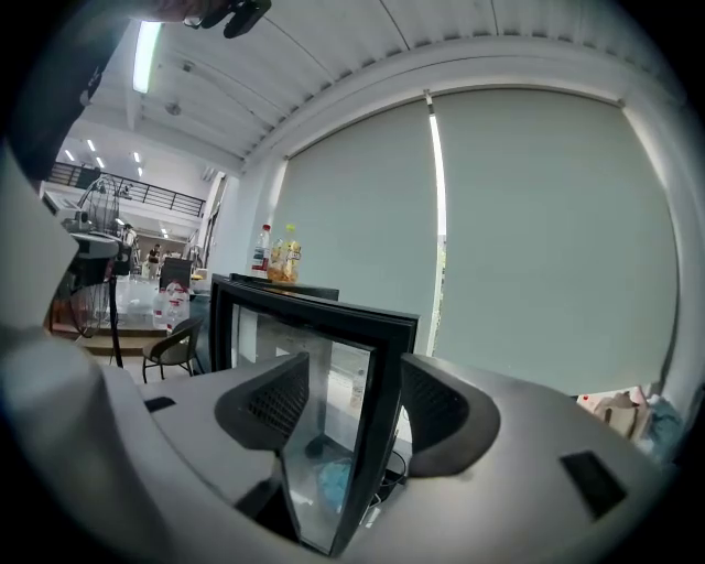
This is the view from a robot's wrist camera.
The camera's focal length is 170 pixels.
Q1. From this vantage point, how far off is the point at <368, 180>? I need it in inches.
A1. 43.3 inches

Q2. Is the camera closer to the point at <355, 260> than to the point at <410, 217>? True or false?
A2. false

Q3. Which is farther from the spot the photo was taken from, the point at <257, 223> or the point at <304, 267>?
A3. the point at <257, 223>

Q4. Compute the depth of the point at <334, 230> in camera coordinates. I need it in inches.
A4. 48.3 inches

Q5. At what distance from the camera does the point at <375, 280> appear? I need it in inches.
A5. 39.4 inches

